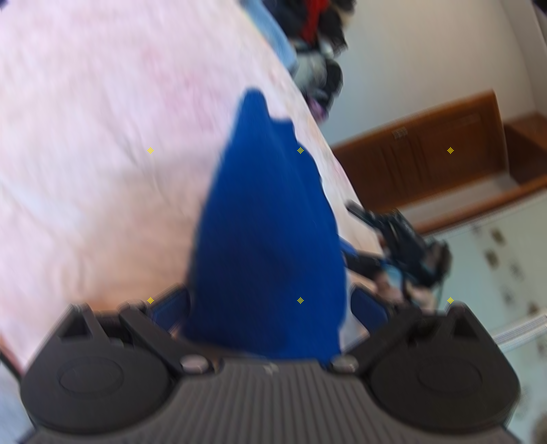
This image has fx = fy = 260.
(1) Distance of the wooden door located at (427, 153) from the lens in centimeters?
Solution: roughly 204.7 cm
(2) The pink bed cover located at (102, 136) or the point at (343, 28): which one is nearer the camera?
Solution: the pink bed cover located at (102, 136)
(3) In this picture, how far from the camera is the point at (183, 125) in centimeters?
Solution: roughly 18.0 cm
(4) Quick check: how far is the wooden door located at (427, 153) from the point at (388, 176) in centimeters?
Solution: roughly 46.0 cm
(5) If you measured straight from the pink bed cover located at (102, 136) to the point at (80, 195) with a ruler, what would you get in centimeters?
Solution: roughly 3.9 cm
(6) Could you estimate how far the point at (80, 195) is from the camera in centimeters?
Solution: roughly 10.0 cm
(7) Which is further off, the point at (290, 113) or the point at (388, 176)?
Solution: the point at (388, 176)
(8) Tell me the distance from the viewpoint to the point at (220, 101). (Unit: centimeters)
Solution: roughly 23.6 cm
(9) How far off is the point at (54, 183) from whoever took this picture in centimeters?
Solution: roughly 8.8 cm
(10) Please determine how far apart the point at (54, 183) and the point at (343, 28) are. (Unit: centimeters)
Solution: roughly 224.0 cm
